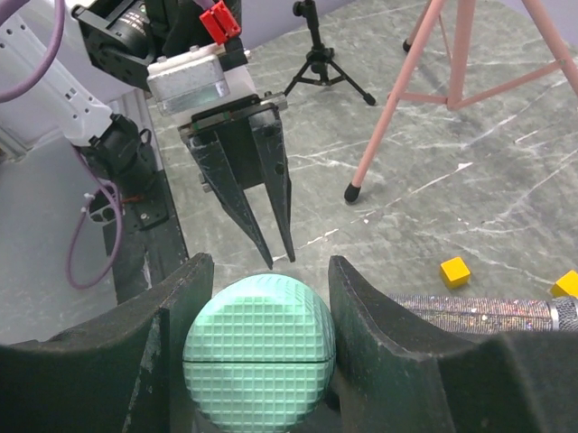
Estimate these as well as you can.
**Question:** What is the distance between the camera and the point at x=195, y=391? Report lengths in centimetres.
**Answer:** Roughly 9.6cm from the viewpoint.

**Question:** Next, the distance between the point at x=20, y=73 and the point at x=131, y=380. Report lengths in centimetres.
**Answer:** Around 53.5cm, point to point.

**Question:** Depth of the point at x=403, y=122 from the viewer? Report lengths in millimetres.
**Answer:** That's 632mm.

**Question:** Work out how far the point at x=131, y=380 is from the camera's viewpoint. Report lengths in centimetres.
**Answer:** It's about 6.7cm away.

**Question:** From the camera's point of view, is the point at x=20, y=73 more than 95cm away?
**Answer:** No

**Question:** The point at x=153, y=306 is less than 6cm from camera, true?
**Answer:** No

